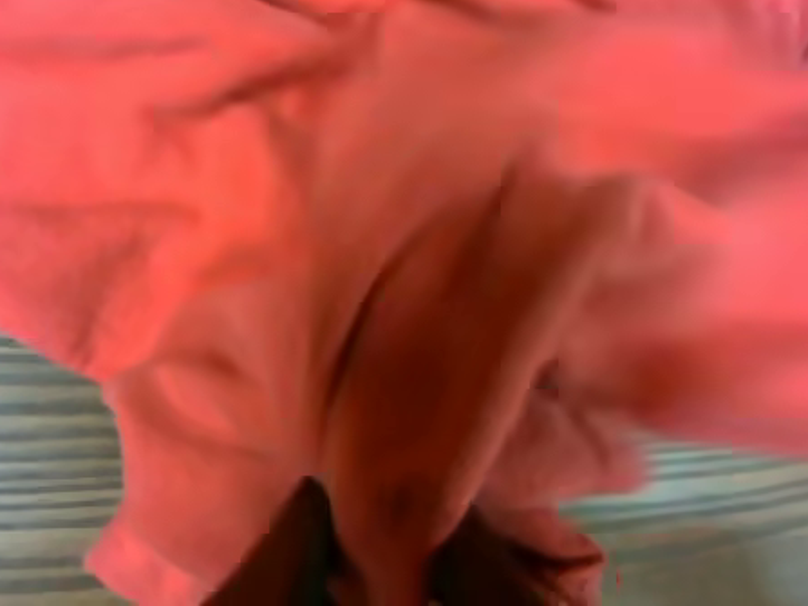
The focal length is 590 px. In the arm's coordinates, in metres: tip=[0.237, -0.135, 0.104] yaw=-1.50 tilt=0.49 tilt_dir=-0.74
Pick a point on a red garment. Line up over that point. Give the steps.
Red garment: at (351, 192)
Where the gripper would land: (265, 342)
Gap right in the image ≈ 0.031 m
Gap up in the image ≈ 0.051 m
Image right, in the arm's axes = (cos(yaw), sin(yaw)) = (cos(-1.50), sin(-1.50)) = (0.071, -0.997)
Image up, in the arm's axes = (-sin(yaw), cos(yaw)) = (0.997, 0.071)
Move = gap right × image right + gap up × image up = 0.031 × (0.071, -0.997) + 0.051 × (0.997, 0.071) = (0.053, -0.027) m
Goal = tip + move = (0.237, -0.135) + (0.053, -0.027) = (0.290, -0.162) m
Length of the move = √(0.053² + (-0.027)²) = 0.059 m
Lined up before moving (within 0.02 m)? 0.059 ≥ 0.02, so no
